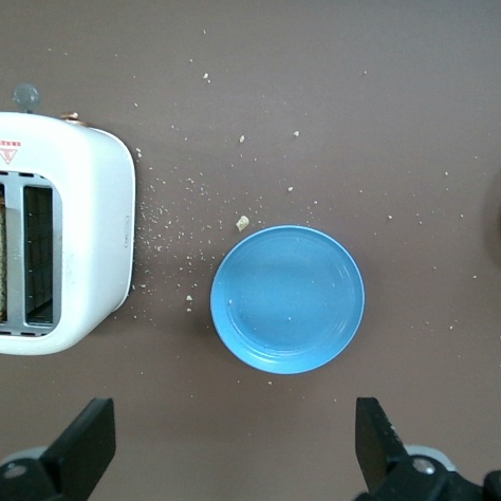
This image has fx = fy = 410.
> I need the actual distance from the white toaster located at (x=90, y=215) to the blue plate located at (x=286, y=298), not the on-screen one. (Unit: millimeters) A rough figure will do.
Straight line: 273 mm.
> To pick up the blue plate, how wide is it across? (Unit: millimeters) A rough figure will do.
Around 199 mm, I'd say.
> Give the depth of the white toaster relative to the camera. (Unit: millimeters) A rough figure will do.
The white toaster sits about 372 mm away.
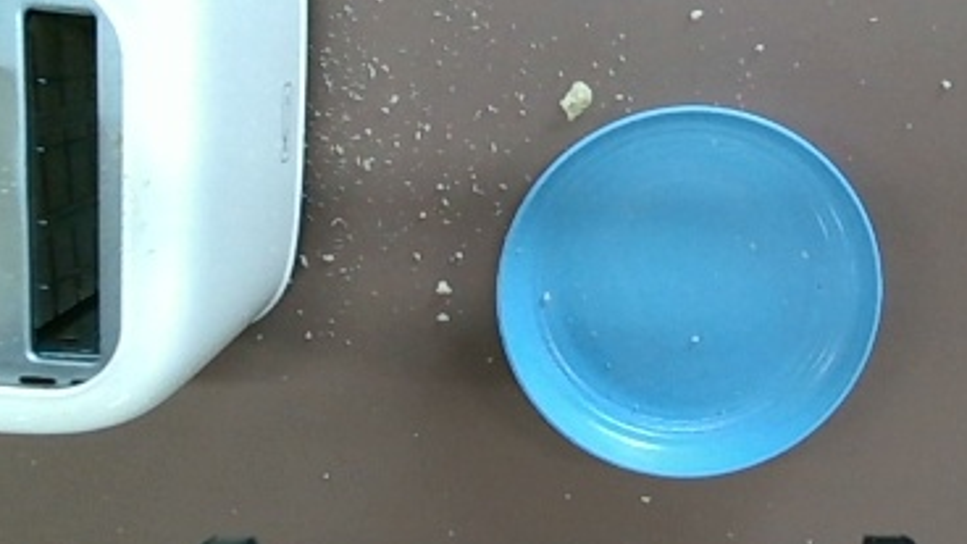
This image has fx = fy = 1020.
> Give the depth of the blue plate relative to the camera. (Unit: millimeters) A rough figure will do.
The blue plate sits about 541 mm away.
